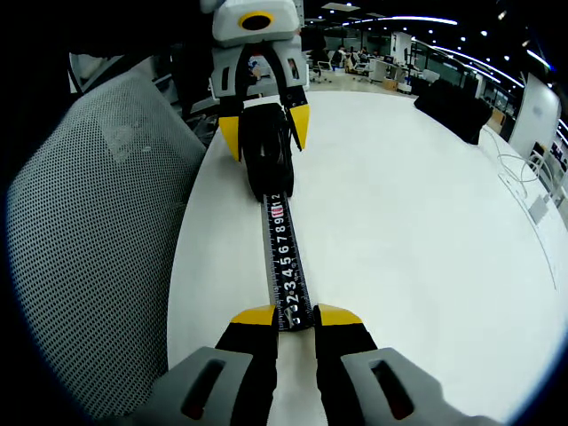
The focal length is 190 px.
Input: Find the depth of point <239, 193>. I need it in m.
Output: About 0.207 m
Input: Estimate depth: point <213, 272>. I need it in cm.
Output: About 14.9 cm
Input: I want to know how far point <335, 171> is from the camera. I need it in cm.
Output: About 21.9 cm
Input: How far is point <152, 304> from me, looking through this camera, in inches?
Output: About 5.1 in
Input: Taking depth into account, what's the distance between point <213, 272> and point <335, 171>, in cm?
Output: About 17.3 cm
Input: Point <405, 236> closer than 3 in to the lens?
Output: No
